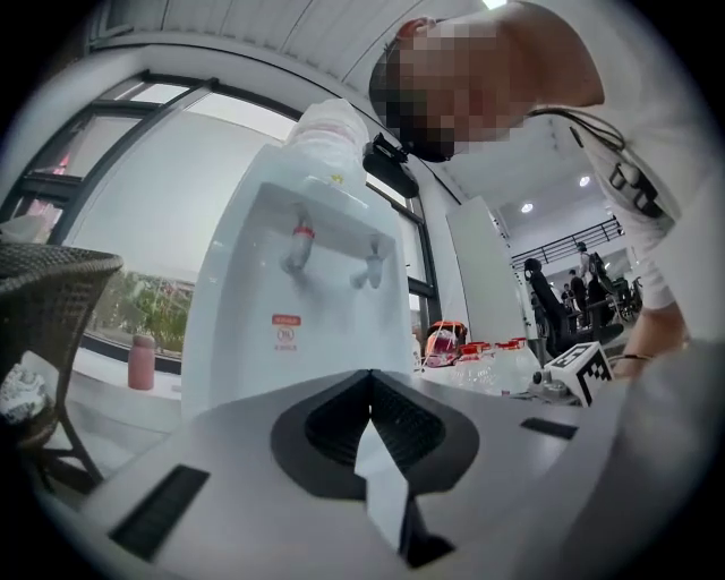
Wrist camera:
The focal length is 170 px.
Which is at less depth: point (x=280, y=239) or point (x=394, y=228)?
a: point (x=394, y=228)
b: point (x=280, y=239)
b: point (x=280, y=239)
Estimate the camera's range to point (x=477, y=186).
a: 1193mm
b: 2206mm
b: 2206mm
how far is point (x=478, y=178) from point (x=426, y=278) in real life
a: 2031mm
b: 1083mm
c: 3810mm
a: 2031mm
